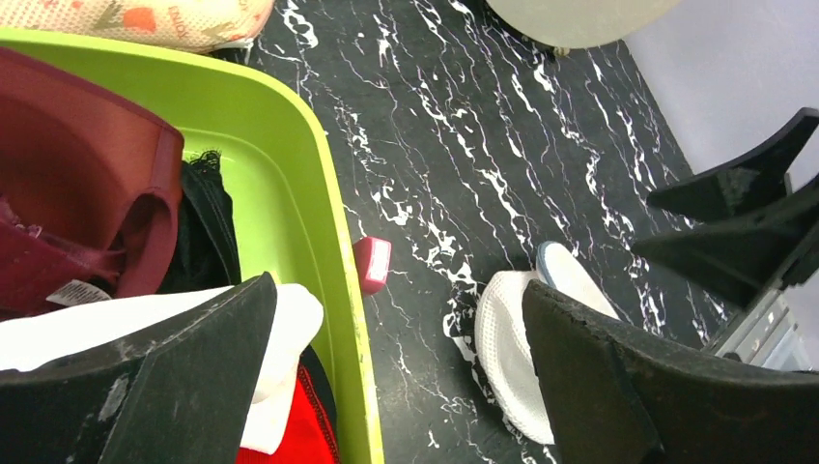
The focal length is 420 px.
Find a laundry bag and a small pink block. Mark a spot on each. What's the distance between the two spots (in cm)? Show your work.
Laundry bag: at (200, 26), depth ≈ 29.7 cm
Small pink block: at (371, 248), depth ≈ 31.0 cm
Gap across the image ≈ 20.1 cm
Depth gap = 31.0 − 29.7 = 1.3 cm
Total distance = √(gap across the image² + depth gap²) = √(20.1² + 1.3²) = 20.1 cm
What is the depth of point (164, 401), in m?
0.08
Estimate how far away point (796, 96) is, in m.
0.56
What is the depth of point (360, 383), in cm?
25.3
